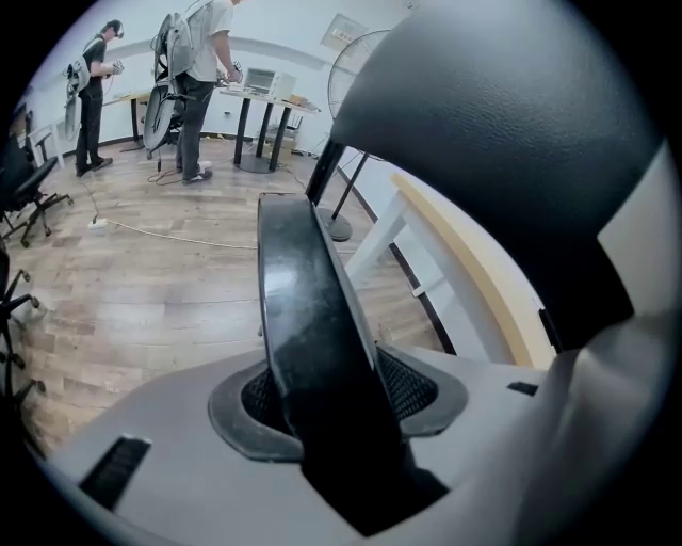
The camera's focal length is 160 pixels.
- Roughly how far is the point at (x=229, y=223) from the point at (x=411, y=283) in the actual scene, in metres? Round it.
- 1.65 metres
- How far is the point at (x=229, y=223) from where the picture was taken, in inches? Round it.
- 44 inches
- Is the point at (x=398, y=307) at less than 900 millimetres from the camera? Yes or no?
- no
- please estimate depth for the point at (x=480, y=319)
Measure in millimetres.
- 239 millimetres
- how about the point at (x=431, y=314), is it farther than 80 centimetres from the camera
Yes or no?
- yes
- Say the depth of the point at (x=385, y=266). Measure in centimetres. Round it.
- 145 centimetres
